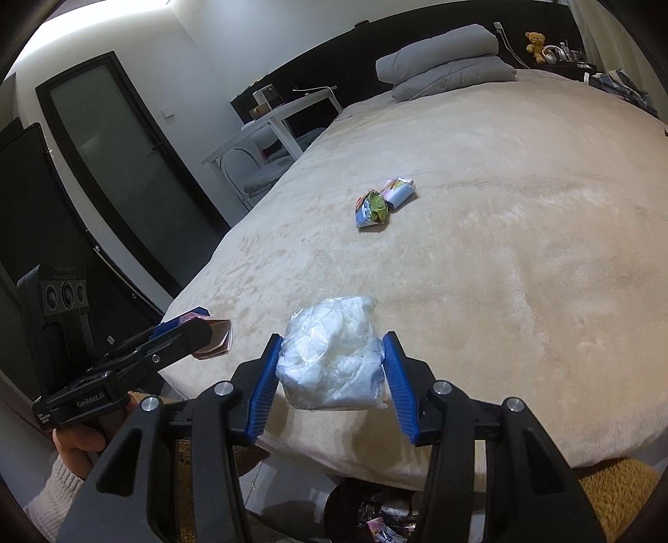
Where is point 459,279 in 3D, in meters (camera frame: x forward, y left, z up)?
(0.215, -0.118, -0.002)

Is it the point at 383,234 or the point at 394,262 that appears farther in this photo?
the point at 383,234

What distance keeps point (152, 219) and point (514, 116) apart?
1.79m

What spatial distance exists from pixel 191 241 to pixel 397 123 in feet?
4.80

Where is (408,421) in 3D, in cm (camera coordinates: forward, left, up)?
(6.9, -2.4, -4.5)

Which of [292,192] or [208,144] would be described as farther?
[208,144]

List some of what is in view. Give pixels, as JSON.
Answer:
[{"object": "crumpled clear plastic bag", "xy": [332, 353]}]

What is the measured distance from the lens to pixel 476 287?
200mm

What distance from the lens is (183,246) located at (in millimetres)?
1495

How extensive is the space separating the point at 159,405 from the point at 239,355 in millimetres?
234

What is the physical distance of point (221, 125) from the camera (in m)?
1.78

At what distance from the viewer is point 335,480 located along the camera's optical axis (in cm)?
50.8

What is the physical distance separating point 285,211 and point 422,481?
0.48 m

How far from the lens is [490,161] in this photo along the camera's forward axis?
0.31 metres

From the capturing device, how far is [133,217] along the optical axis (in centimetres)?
117.5

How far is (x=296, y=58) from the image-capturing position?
4.736 ft

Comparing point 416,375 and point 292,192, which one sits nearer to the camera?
point 416,375

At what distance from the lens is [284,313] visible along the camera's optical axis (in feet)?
0.96
